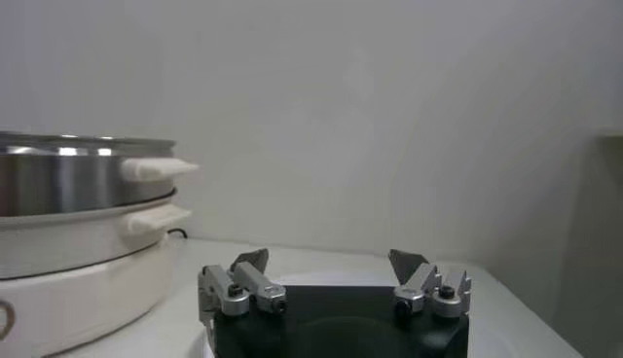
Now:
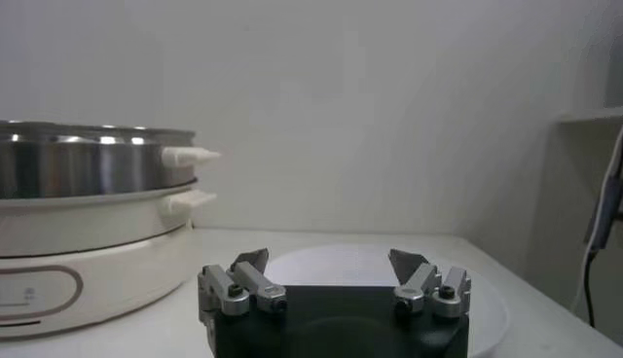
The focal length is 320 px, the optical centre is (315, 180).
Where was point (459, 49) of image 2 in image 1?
[482, 52]
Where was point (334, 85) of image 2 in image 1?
[340, 90]
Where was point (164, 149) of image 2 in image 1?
[125, 161]
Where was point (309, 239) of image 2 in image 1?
[305, 258]
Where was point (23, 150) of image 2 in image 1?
out of view
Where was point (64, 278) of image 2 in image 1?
out of view
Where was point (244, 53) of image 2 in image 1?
[245, 54]
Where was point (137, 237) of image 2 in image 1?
[90, 261]
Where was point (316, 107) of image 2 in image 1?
[320, 114]
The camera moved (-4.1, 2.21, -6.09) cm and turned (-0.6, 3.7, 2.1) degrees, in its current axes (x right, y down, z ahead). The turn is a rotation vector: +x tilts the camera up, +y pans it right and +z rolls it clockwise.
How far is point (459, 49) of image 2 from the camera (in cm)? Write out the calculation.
Same point in image 1: (482, 52)
Lens distortion: small
Without the rotation = (482, 52) rotated by (0.6, -3.7, -2.1) degrees = (453, 47)
Disparity in x = 453 - 459 = -6 px, too small to triangulate
Depth by eye ≈ 70.4 cm
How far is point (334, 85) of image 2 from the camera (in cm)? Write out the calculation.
Same point in image 1: (340, 90)
Lens distortion: small
Without the rotation = (340, 90) rotated by (0.6, -3.7, -2.1) degrees = (316, 86)
Disparity in x = 316 - 334 = -18 px
Pixels from centre = 316 - 315 = 1 px
Depth = (focal length × move right - pixels from centre × move ahead) / disparity = (320 × (-4.1) - 1 × (-6.09)) / (-18) = (-1312 - (-6.09)) / (-18) = -1305.91 / (-18) = 72.6 cm
